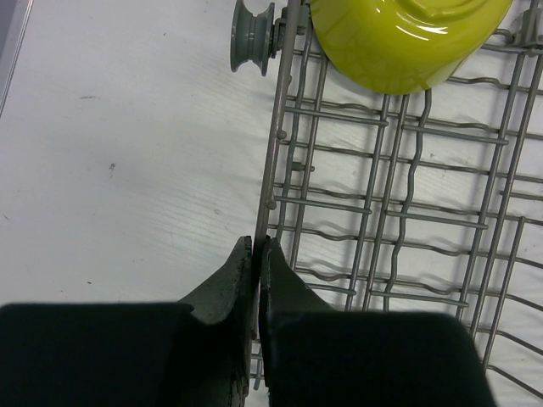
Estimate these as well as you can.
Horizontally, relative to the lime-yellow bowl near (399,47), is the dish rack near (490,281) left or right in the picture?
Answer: right
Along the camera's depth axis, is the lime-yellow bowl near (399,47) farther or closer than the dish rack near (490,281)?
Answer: closer
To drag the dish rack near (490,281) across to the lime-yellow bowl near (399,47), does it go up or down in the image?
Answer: up
